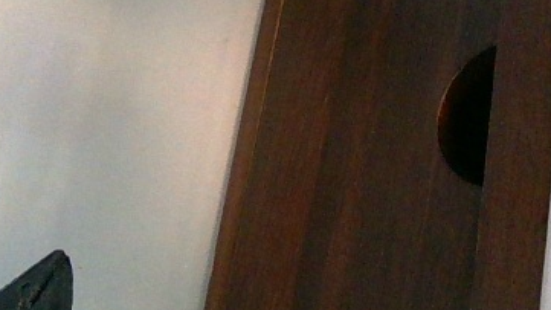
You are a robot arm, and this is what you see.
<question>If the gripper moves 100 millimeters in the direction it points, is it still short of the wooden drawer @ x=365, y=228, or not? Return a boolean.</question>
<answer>False</answer>
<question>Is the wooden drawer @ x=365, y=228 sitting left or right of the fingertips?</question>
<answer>Right.</answer>
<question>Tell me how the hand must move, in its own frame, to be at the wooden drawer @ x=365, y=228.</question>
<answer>Right: 19 millimeters, down: 41 millimeters, forward: 67 millimeters.</answer>
